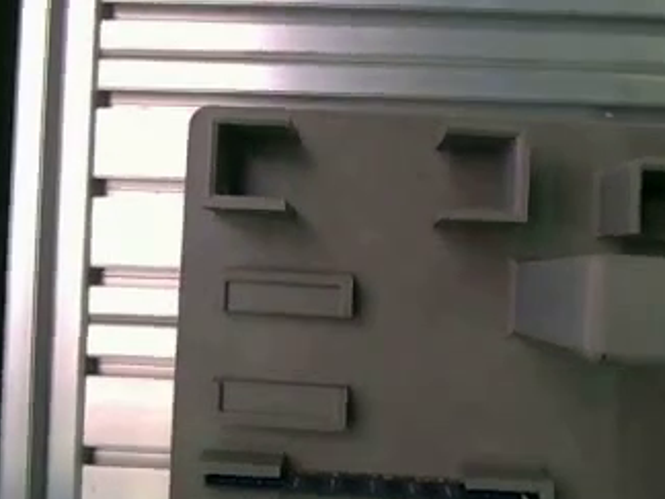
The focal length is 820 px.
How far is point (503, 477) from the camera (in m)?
0.332
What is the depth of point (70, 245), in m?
0.364
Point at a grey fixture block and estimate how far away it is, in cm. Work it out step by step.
Pixel: (608, 309)
Opposite edges: (602, 359), (606, 254)
Size in pixels = √((606 - 602)² + (359 - 254)²) = 105 px
Real size ≈ 2.7 cm
Distance from the camera = focal length × real size / size in pixels = 820 × 2.7 / 105 = 21.1 cm
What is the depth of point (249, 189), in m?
0.355
